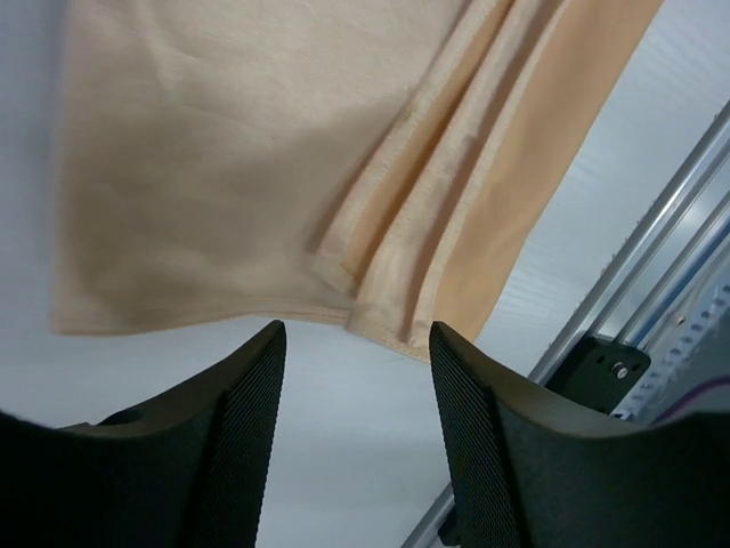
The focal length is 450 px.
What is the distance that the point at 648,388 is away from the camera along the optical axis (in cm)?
33.3

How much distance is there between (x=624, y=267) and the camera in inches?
10.19

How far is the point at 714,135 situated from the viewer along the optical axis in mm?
228

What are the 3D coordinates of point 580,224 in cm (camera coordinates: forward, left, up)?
(22.9, -11.0, 2.7)

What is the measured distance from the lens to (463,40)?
0.16 m

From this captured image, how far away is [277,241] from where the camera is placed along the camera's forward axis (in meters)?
0.18

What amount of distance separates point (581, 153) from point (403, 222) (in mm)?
91

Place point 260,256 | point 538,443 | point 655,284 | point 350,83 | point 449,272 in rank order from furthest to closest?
point 655,284, point 449,272, point 260,256, point 350,83, point 538,443

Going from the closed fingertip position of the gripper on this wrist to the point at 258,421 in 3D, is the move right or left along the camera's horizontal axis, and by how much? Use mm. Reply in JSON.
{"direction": "left", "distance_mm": 23}

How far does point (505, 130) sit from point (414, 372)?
132 millimetres

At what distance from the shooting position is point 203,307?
181mm

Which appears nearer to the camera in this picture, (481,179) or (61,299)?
(61,299)

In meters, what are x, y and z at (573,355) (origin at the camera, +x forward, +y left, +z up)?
(0.286, -0.133, -0.051)

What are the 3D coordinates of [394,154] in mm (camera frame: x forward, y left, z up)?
(175, -11, 47)

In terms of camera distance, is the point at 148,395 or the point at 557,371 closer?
the point at 148,395

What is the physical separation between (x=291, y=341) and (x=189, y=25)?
13.0cm

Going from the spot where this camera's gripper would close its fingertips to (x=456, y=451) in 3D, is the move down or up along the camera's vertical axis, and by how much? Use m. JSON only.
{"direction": "down", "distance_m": 0.027}

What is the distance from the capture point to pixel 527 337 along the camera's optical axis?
26.3 cm

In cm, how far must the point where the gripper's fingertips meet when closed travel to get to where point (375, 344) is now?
7.8

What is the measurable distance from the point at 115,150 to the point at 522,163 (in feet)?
0.53

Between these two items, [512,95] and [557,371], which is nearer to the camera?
[512,95]

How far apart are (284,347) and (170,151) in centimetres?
7.5

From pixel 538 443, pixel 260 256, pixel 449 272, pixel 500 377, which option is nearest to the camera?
pixel 538 443

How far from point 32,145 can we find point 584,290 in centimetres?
26.3

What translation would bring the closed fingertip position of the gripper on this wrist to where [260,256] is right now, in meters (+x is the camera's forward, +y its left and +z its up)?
(0.029, 0.039, 0.026)

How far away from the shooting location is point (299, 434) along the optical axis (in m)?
0.24

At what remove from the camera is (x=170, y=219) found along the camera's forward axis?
0.16 m
